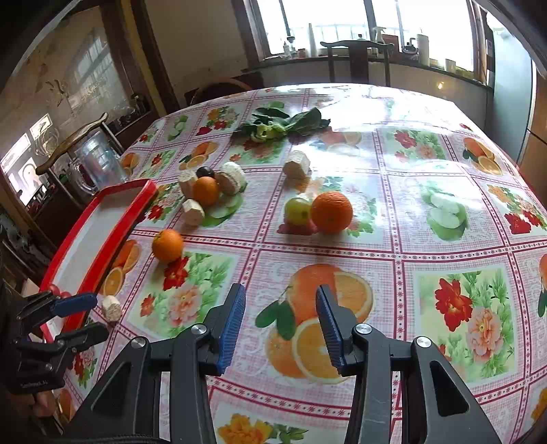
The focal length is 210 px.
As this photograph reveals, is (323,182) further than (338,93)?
No

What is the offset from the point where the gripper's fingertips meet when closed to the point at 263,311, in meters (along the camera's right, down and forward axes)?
(-0.013, 0.020, 0.020)

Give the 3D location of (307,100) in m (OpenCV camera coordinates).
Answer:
(0.059, -0.275, 0.365)

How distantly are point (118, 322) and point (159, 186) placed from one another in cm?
24.1

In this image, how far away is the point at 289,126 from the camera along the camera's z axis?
31.0 cm

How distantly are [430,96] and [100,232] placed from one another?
2.475 ft

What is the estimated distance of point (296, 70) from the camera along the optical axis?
1154mm

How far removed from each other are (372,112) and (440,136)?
0.127 meters

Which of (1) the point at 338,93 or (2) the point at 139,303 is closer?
(2) the point at 139,303

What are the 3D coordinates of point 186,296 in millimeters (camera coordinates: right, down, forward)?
(-82, 54, 169)

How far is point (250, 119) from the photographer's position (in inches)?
14.21

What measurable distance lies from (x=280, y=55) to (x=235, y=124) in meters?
1.371

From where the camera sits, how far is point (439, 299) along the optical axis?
4.68 inches

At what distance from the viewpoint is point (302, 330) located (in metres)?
0.134

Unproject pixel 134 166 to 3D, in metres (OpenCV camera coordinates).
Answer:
(-0.361, -0.172, 0.415)

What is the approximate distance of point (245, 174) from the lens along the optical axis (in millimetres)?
274

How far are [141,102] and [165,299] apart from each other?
1756 millimetres

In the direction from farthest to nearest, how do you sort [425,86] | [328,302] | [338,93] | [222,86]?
[222,86], [425,86], [338,93], [328,302]

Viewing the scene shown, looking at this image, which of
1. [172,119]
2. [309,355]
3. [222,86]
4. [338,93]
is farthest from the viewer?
[222,86]

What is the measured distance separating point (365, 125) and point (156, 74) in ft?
6.162

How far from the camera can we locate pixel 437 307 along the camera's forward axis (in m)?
0.116

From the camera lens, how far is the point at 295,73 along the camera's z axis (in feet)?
3.862

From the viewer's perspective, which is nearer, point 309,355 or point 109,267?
point 309,355

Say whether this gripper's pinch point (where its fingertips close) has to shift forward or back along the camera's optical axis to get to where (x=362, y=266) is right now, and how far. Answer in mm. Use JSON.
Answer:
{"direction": "forward", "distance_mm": 26}

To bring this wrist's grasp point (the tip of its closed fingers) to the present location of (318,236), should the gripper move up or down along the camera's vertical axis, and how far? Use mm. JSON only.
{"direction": "up", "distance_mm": 36}

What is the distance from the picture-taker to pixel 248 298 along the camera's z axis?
0.158m

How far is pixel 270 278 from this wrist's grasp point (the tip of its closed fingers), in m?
0.038
